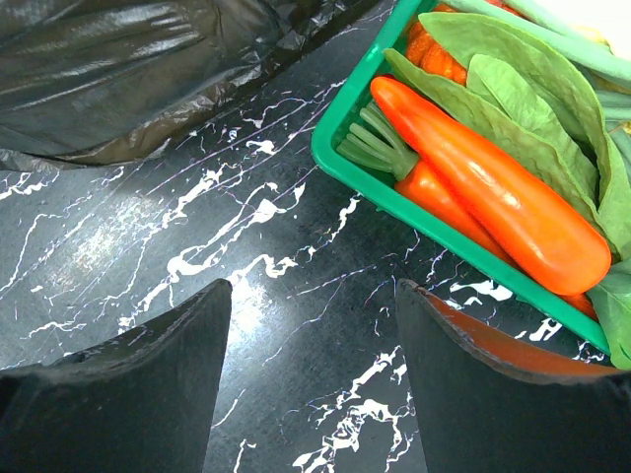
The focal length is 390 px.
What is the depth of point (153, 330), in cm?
9.4
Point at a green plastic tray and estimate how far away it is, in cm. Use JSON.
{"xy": [373, 184], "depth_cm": 22.9}
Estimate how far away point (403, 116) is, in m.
0.22
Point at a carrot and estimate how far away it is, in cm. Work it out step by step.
Position in the image: (525, 216)
Edges: (387, 78), (594, 285)
Size in the image = √((594 − 387)² + (285 − 78)²) = 293 px
Real size ≈ 16.8 cm
Distance = focal length × real size ÷ size in the image = 390 × 16.8 ÷ 293 = 22.4 cm
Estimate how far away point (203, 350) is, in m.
0.11
